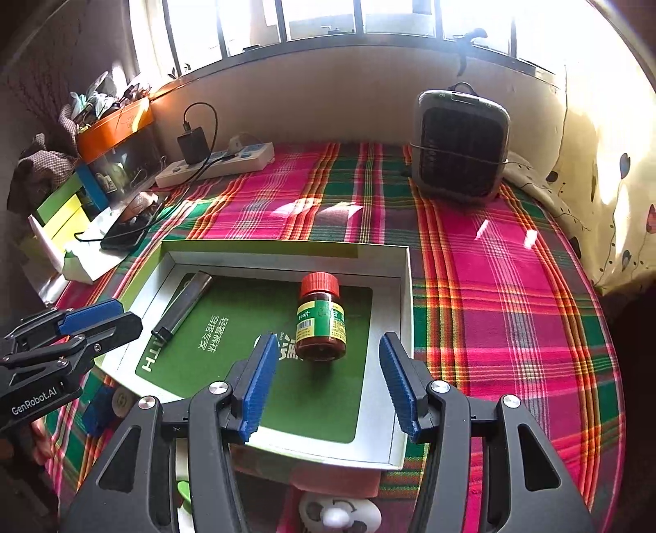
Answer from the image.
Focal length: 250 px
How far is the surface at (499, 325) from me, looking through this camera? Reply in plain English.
The surface at (499, 325) sits about 165 millimeters away.

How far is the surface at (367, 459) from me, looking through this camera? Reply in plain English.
The surface at (367, 459) sits about 118 millimeters away.

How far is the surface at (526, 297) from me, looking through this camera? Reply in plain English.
The surface at (526, 297) sits about 177 millimeters away.

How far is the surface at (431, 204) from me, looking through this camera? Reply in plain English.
The surface at (431, 204) sits about 274 millimeters away.

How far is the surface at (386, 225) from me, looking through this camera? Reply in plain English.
The surface at (386, 225) sits about 257 millimeters away.

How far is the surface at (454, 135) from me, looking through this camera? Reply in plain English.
The surface at (454, 135) sits about 222 millimeters away.

